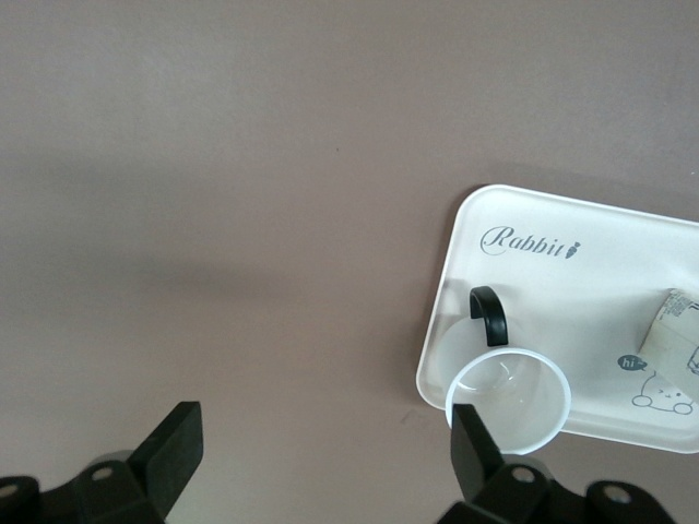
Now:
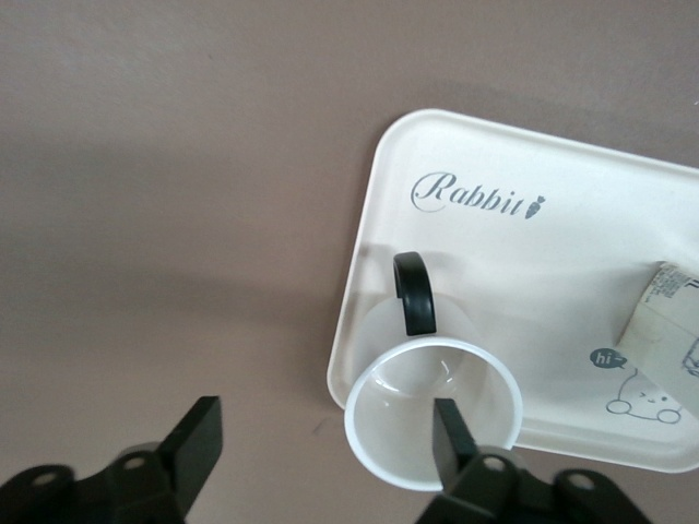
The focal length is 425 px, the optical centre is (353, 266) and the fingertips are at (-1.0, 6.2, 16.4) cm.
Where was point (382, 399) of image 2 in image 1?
[459, 395]
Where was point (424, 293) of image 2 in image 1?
[499, 316]
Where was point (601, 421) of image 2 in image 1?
[628, 413]
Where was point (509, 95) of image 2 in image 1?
[553, 171]
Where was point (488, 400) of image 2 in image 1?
[543, 394]
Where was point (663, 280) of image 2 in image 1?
[672, 302]
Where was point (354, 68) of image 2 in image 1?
[441, 155]
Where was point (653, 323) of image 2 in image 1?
[666, 335]
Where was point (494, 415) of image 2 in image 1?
[547, 406]
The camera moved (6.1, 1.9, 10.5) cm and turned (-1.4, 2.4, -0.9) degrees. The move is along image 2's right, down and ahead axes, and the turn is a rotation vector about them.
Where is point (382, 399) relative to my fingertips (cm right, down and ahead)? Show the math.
In image 1: (459, 395)
Lens distortion: small
Corrected for the turn = (459, 395) rotated by (1.4, -2.4, 0.9) degrees = (438, 384)
Disparity in x = 438 − 382 = 56 px
Pixels from centre = 438 − 353 = 85 px
Depth = (focal length × move right − pixels from centre × move ahead) ÷ disparity = (425 × 6.1 − 85 × 10.5) ÷ 56 = (2592.5 − 892.5) ÷ 56 = 1700 ÷ 56 = 30.4 cm
Right of the camera = (x − centre x) × depth ÷ focal length = (382 − 353) × 30.4 ÷ 425 = 2.1 cm
Down from the camera = (y − centre y) × depth ÷ focal length = (399 − 266) × 30.4 ÷ 425 = 9.5 cm
Offset = (right, down, depth) − fingertips = (2.1, 9.5, 30.4) − (-1.0, 6.2, 16.4) = (3.1, 3.3, 14.0) cm
Would closing now pinch that exact spot? no
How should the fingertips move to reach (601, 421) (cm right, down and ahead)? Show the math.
In image 1: (628, 413)
Lens distortion: small
Corrected for the turn = (628, 413) rotated by (1.4, -2.4, 0.9) degrees = (599, 402)
Disparity in y = 402 − 421 = -19 px
Pixels from centre = 402 − 266 = 136 px
Depth = (focal length × move down − pixels from centre × move ahead) ÷ disparity = (425 × 1.9 − 136 × 10.5) ÷ (-19) = (807.5 − 1428) ÷ (-19) = -620.5 ÷ (-19) = 32.7 cm
Right of the camera ≈ 19.3 cm
Down from the camera ≈ 12.1 cm
Offset = (right, down, depth) − fingertips = (19.3, 12.1, 32.7) − (-1.0, 6.2, 16.4) = (20.3, 5.9, 16.3) cm
Would closing now pinch that exact spot? no
